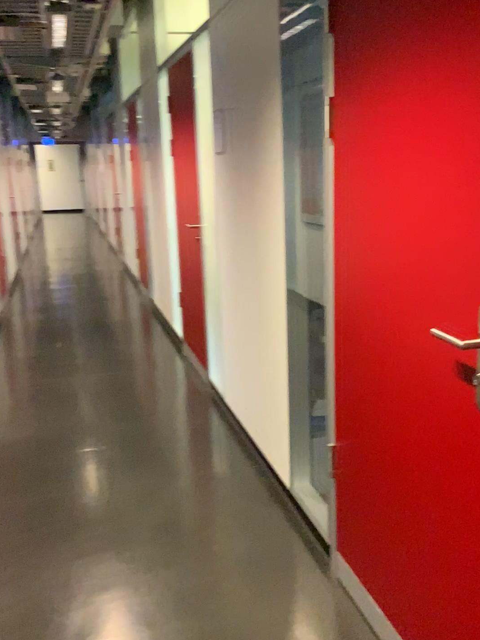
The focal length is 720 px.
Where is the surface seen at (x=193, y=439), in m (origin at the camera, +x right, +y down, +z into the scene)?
(-0.24, 0.64, 3.82)

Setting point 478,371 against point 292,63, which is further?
point 292,63

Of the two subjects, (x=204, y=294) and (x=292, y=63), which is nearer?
(x=292, y=63)

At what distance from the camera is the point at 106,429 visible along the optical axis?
4.03m

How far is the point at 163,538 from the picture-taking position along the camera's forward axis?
284cm

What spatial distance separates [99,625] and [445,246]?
162 cm

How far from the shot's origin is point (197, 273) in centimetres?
456

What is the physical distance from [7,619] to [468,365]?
5.68 feet

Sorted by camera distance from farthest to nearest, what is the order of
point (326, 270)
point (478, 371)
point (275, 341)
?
1. point (275, 341)
2. point (326, 270)
3. point (478, 371)

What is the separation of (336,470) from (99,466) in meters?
1.50

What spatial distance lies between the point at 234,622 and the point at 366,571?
1.50ft

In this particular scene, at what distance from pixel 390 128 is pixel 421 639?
1.35 metres

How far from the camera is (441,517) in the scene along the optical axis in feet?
5.66

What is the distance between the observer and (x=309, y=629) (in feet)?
7.41

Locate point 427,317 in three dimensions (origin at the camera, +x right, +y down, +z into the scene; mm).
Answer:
(454, -5, 1734)

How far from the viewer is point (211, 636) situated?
88.5 inches

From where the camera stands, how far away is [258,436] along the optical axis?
3.44 meters

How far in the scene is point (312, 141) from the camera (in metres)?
2.65

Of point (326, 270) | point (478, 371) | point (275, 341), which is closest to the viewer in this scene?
point (478, 371)

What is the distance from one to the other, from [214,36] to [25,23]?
1.41 m

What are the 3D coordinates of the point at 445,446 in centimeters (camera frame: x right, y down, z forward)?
(48, 30, 169)

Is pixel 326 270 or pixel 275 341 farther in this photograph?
pixel 275 341

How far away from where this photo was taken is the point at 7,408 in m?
4.32
